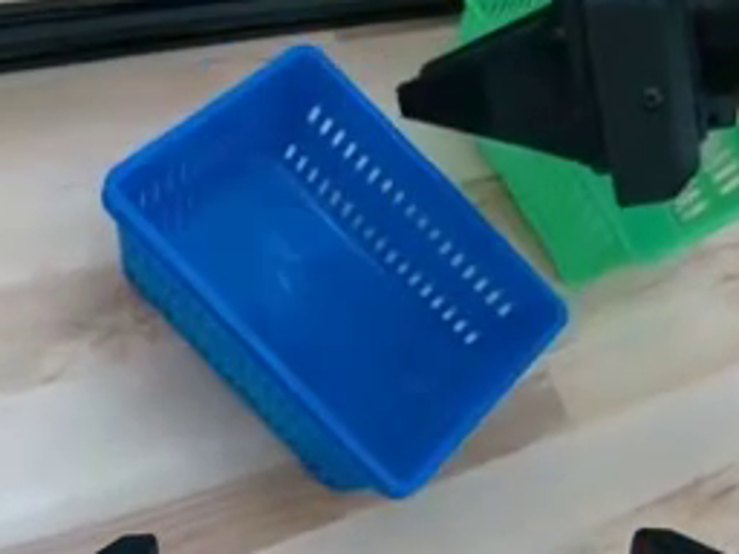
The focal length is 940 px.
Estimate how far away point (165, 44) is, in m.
0.427
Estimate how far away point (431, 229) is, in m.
0.394
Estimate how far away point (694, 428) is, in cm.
46.4
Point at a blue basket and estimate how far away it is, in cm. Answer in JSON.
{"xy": [316, 258], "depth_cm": 41.7}
